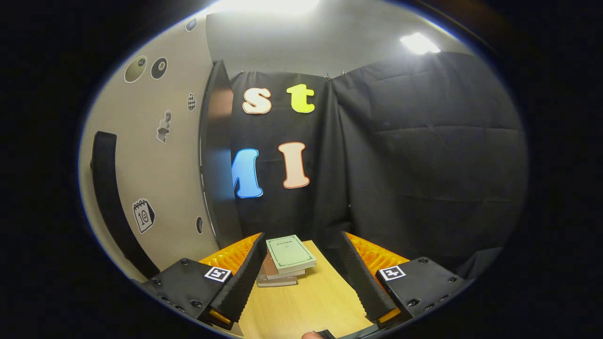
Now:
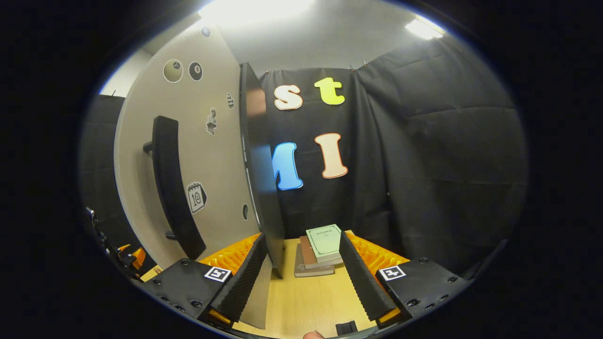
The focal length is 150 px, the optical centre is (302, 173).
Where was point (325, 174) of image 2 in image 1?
[286, 184]
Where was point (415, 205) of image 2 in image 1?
[377, 218]
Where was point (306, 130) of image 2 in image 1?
[270, 137]
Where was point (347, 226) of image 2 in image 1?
[308, 237]
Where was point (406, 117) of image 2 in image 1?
[375, 131]
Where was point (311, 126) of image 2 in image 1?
[276, 134]
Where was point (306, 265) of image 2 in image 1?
[268, 276]
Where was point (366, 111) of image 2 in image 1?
[334, 122]
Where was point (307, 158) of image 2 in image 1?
[269, 166]
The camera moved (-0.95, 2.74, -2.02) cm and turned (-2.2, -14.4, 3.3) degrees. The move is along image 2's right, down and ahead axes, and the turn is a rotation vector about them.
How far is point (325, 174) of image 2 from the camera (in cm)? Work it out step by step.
Match in image 1: (286, 184)
Lens distortion: small
With the camera's turn undone = (286, 184) rotated by (2.2, 14.4, -3.3) degrees = (324, 178)
Parallax in y = 178 − 174 = 4 px, too small to triangulate
Estimated depth ≈ 84.6 cm
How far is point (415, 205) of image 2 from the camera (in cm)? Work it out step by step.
Match in image 1: (377, 218)
Lens distortion: too large to triangulate
Estimated depth ≈ 57.5 cm
